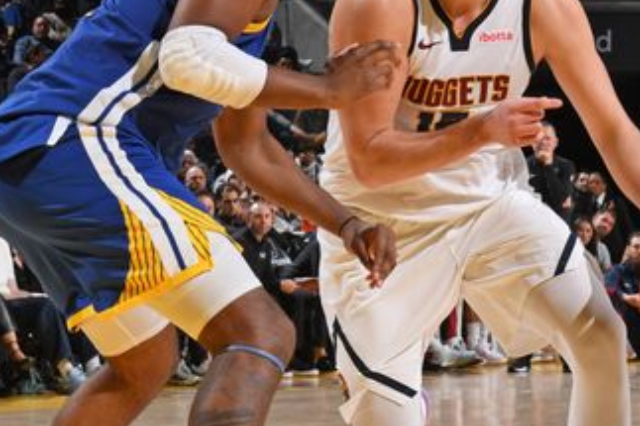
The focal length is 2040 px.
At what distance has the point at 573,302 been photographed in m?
4.87

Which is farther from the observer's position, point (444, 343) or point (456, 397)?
point (444, 343)

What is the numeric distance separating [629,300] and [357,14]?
36.9 feet

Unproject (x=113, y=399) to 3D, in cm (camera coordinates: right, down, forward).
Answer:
(-46, 42, 454)

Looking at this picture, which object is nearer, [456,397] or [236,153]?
[236,153]

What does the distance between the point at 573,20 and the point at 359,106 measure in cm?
63

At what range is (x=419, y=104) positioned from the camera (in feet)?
16.9

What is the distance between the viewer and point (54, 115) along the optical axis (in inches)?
177

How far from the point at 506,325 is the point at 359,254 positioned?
3.13 feet

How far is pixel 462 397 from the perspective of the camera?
13040 millimetres

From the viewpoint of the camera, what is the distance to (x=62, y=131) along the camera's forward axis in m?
4.45

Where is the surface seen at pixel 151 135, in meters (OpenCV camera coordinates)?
(-0.39, -0.18, 4.67)

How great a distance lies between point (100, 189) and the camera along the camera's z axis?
4.38 meters

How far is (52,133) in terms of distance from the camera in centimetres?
445

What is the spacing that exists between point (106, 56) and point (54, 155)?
27cm

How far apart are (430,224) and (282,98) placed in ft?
3.05

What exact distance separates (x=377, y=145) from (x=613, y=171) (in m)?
0.61

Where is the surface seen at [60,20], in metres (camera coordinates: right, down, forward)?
(-2.56, -1.89, 20.06)

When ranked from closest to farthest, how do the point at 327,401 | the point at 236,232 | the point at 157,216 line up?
the point at 157,216
the point at 327,401
the point at 236,232

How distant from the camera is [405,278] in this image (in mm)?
5126

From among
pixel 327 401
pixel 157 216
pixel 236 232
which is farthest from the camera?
pixel 236 232

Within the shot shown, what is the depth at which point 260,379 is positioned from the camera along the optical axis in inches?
169

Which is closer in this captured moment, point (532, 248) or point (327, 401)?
point (532, 248)
